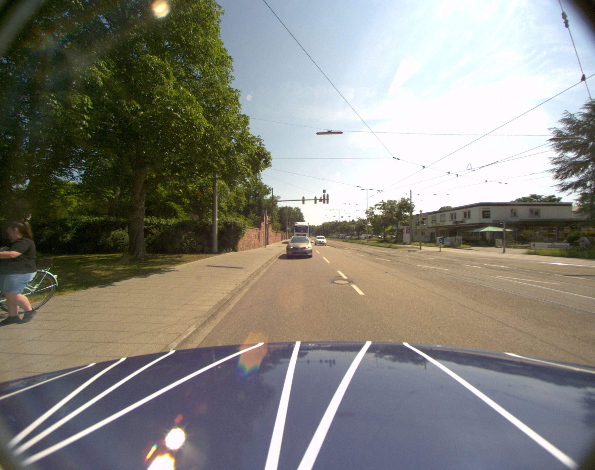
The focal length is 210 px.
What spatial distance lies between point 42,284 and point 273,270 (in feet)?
24.0

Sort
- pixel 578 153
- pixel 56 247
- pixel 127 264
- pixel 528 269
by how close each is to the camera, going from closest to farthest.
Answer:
pixel 127 264, pixel 528 269, pixel 56 247, pixel 578 153

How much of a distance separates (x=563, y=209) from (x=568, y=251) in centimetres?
2395

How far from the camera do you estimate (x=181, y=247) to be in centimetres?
1319

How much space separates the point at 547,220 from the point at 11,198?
167 ft

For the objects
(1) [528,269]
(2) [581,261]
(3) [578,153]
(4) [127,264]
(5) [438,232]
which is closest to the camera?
(4) [127,264]

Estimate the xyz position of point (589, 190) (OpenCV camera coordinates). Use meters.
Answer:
(35.45, -5.74, 25.46)

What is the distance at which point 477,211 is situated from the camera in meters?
34.2

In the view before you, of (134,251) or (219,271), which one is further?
(134,251)

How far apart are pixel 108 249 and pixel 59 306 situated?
38.0ft

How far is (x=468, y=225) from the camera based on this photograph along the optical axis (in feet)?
117

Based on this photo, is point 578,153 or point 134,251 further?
point 578,153

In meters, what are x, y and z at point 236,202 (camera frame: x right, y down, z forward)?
(-6.98, -3.89, 23.42)

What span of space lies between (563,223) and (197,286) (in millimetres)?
45338

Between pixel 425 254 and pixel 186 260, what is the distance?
1895 cm

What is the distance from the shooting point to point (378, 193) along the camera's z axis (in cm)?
1800

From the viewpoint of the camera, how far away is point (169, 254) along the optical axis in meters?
13.0

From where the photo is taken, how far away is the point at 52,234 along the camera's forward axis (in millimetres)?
12808

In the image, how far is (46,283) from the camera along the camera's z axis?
6173 millimetres

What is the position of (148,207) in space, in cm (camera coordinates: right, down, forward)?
(-1602, -323, 2233)

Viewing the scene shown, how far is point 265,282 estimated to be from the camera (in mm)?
7458

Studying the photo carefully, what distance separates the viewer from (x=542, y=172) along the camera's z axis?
25606mm
